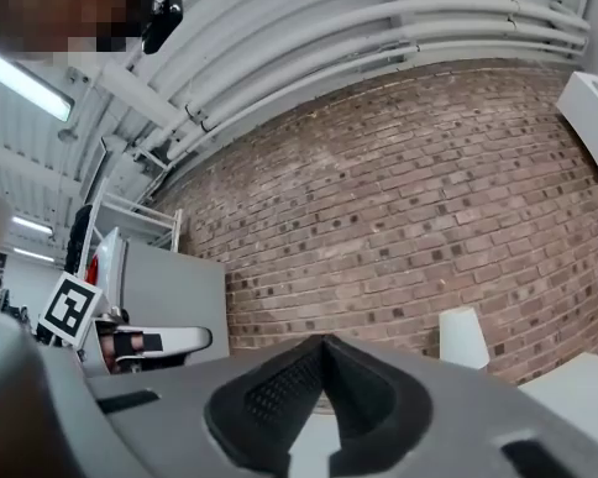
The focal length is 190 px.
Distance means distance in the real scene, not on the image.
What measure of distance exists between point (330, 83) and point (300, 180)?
0.845 meters

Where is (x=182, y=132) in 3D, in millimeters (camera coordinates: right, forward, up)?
(-1022, 1376, 904)

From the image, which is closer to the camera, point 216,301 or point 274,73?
point 216,301

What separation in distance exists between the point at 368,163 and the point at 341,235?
377mm

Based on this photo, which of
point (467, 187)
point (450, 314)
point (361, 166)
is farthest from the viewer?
point (361, 166)

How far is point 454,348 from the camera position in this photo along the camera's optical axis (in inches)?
14.60

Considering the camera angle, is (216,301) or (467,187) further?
(216,301)

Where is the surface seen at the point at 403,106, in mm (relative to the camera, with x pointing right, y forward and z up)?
(552, 802, 740)

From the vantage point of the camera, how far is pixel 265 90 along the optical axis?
1.026 meters

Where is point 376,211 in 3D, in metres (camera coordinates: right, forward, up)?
(0.326, 0.741, 0.118)

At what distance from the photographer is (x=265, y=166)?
1.144 m

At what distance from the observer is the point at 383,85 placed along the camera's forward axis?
90.3cm

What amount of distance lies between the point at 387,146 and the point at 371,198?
298mm

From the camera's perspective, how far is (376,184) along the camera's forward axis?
77.1 cm

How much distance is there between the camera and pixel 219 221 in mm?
1207

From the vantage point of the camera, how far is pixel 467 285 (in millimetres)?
500

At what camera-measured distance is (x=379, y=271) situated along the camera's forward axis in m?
0.675

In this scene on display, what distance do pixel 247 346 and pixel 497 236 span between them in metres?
1.223

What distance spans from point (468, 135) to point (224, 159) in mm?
1613

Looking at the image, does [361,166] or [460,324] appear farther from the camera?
[361,166]

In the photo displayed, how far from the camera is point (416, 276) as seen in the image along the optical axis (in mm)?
603

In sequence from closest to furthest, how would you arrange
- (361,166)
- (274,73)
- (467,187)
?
(467,187)
(361,166)
(274,73)

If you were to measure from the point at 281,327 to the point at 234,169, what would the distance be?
1.097 metres
